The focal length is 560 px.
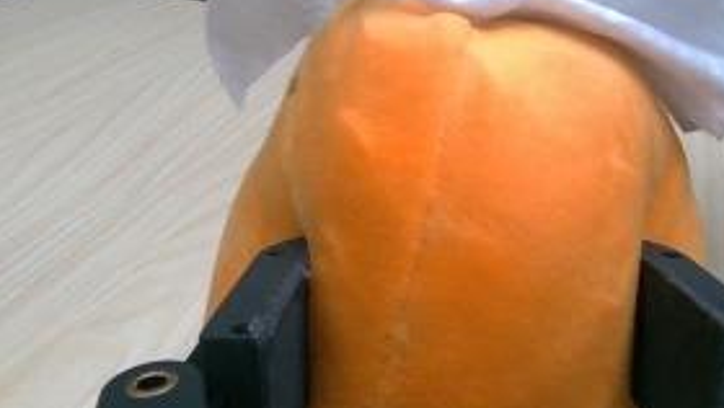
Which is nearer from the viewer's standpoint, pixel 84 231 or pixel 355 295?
pixel 355 295

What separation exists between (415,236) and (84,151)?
0.288 m

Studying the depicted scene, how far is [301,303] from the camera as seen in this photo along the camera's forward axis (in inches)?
3.11

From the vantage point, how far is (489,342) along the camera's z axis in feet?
0.234

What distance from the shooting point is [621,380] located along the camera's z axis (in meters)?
0.078

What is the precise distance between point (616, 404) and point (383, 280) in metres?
0.039

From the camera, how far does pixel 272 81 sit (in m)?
0.388

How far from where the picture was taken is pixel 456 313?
0.237 ft

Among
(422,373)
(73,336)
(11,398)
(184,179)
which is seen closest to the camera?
(422,373)

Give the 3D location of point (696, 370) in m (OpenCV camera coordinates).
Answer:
(0.043, 0.021, 0.067)

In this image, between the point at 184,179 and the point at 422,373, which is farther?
the point at 184,179

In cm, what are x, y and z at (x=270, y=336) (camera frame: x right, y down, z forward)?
(-1.1, 1.6, 6.7)

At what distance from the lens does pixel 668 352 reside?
7.3 centimetres

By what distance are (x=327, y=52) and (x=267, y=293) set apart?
3.8 centimetres

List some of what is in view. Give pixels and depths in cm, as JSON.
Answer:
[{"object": "fruit", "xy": [469, 280], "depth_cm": 7.3}]

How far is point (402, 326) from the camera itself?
0.073 meters

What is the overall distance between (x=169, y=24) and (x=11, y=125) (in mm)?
170

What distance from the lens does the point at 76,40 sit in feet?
1.457
